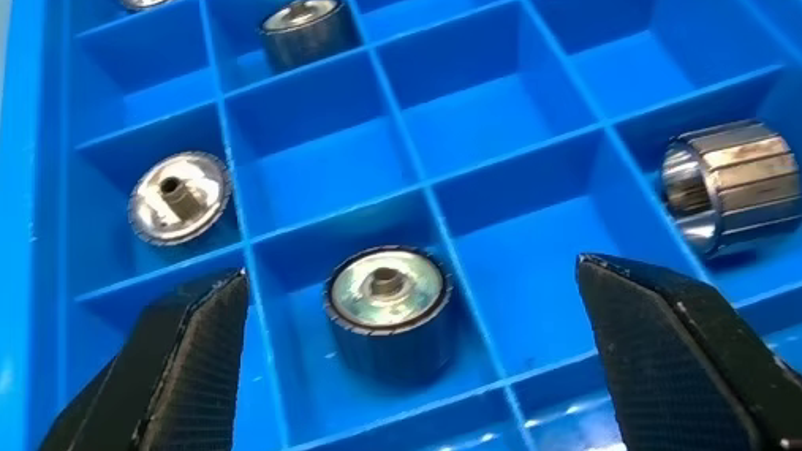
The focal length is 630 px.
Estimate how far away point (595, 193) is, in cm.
18.7
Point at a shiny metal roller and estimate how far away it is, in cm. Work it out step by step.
Location: (728, 176)
Edges: (717, 127), (746, 249)
Apparent size = sqrt((746 - 717)^2 + (249 - 127)^2) = 125 px
Actual size: about 3.2 cm
Distance from the camera = focal length * actual size / apparent size = 630 * 3.2 / 125 = 16.1 cm
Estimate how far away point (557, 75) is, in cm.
18.6
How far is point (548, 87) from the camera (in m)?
0.198
